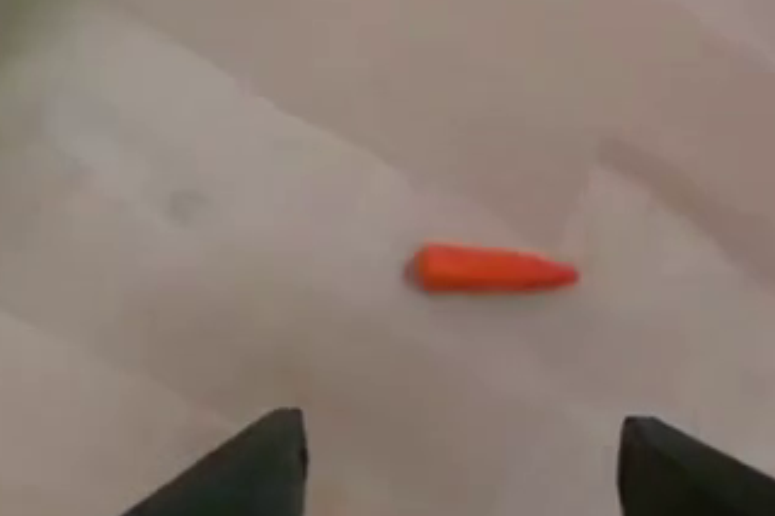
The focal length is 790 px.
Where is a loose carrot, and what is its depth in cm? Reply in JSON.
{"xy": [497, 270], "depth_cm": 25.2}
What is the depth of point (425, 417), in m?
0.26
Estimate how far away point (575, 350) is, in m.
0.26
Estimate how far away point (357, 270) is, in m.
0.25
